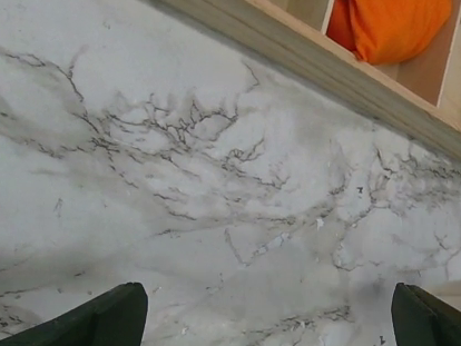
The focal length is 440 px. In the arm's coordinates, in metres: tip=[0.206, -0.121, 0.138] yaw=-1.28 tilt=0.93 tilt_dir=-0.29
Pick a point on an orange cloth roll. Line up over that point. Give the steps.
Orange cloth roll: pixel (391, 10)
Where the gripper would land: (143, 247)
Error right in the image ~ 0.131 m
Error up in the image ~ 0.138 m
Image right, in the arm's axes = (cos(yaw), sin(yaw)) = (cos(-1.28), sin(-1.28)) = (0.287, -0.958)
Image up, in the arm's axes = (-sin(yaw), cos(yaw)) = (0.958, 0.287)
Move = error right * image right + error up * image up = 0.131 * (0.287, -0.958) + 0.138 * (0.958, 0.287) = (0.170, -0.086) m
New position = tip + move = (0.206, -0.121) + (0.170, -0.086) = (0.376, -0.207) m
Distance to move = sqrt(0.170**2 + (-0.086)**2) = 0.191 m
Lined up to begin with (within 0.02 m)? 0.191 >= 0.02, so no
